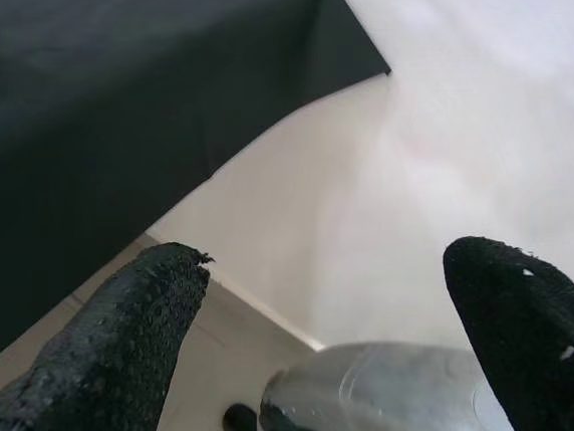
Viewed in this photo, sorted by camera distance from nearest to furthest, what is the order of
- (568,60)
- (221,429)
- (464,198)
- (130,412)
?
1. (130,412)
2. (568,60)
3. (464,198)
4. (221,429)

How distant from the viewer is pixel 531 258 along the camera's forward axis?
0.081 metres

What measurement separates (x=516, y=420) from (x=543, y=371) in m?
0.013

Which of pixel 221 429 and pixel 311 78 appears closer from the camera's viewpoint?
pixel 311 78

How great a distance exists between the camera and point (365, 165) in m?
0.469

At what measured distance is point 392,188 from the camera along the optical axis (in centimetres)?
47.4

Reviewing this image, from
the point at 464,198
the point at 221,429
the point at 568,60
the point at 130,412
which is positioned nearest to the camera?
the point at 130,412

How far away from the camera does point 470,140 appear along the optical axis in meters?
0.393

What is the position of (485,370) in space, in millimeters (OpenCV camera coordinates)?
(42, 32, 84)

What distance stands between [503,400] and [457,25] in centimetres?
33.8

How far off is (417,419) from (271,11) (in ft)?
0.983

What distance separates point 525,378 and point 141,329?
0.067 metres

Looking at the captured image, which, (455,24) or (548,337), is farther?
(455,24)

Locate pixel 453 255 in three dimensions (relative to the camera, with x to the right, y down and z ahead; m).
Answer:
(0.041, 0.010, 0.099)

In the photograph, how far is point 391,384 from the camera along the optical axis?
299 mm

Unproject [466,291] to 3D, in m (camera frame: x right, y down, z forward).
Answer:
(0.041, 0.017, 0.092)

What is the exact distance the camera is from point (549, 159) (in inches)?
14.60

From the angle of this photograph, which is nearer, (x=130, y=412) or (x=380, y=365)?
(x=130, y=412)

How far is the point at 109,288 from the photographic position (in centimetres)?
7.4

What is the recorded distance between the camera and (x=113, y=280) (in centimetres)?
7.7

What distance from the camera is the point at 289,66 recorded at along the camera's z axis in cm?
33.7

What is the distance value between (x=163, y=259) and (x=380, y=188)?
0.421 meters

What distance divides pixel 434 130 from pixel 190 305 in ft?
1.208
